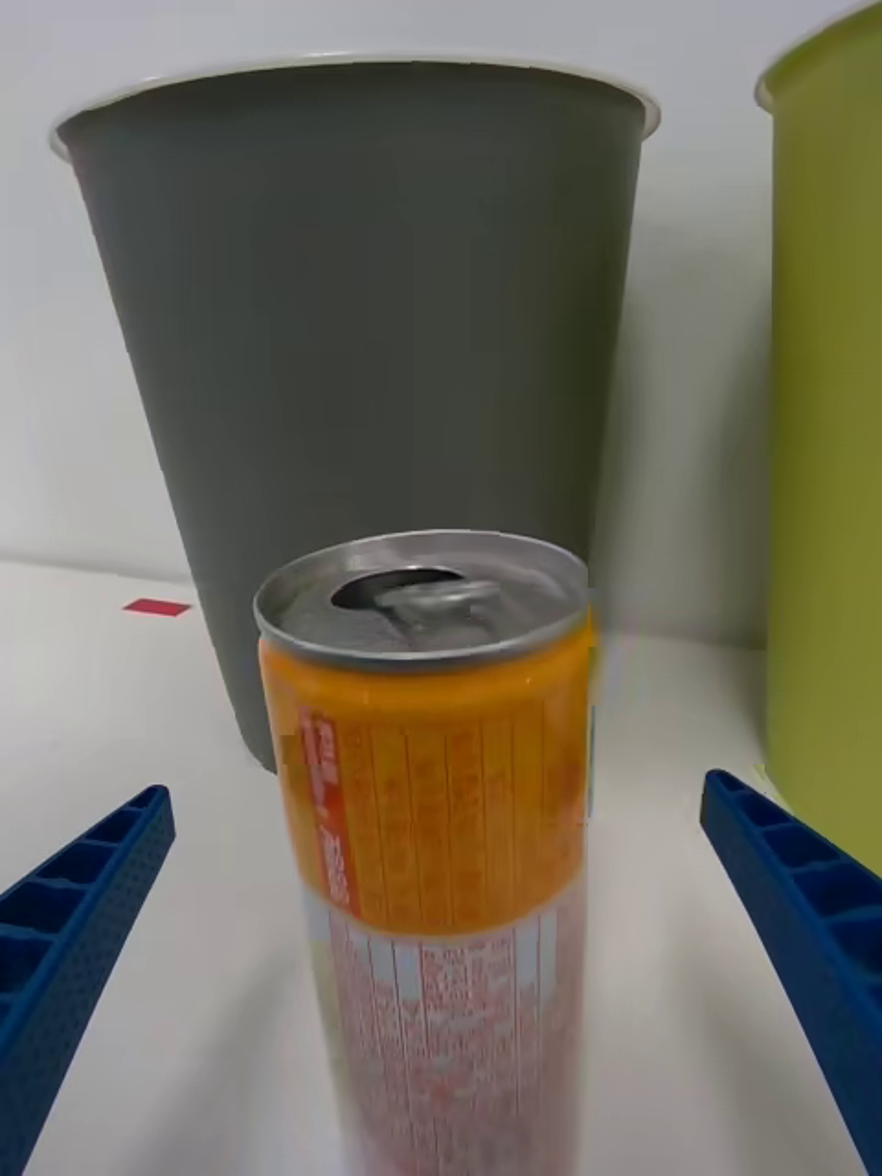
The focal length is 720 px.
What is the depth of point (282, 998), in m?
0.20
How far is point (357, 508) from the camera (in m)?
0.22
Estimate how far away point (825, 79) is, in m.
0.17
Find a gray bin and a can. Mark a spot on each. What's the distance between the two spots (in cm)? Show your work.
Gray bin: at (302, 307), depth ≈ 18.8 cm
Can: at (430, 741), depth ≈ 9.2 cm
Difference in the image plane ≈ 9.9 cm
Depth difference = 18.8 − 9.2 = 9.6 cm
Total distance = √(difference in the image plane² + depth difference²) = √(9.9² + 9.6²) = 13.8 cm
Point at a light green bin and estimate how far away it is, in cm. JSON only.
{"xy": [825, 610], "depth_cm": 21.2}
